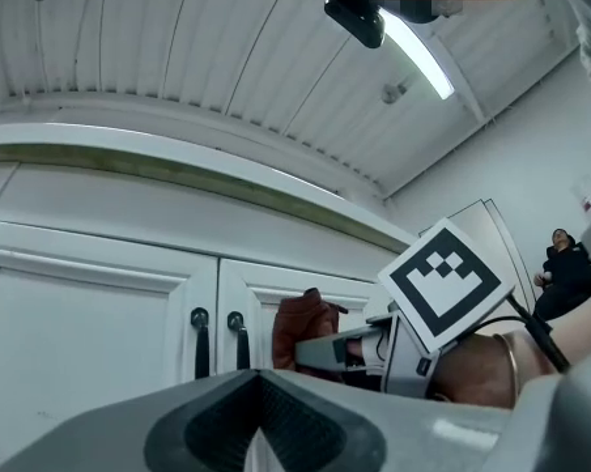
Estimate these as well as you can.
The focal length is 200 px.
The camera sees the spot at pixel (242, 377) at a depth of 0.3 ft.
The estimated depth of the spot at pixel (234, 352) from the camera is 0.5 ft.
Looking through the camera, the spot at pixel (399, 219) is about 10.3 ft away.
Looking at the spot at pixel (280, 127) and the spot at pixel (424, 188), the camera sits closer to the spot at pixel (280, 127).
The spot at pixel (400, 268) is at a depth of 0.4 ft.
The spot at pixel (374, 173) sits 10.3 ft from the camera.
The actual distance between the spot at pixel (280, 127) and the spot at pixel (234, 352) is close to 8.5 ft.
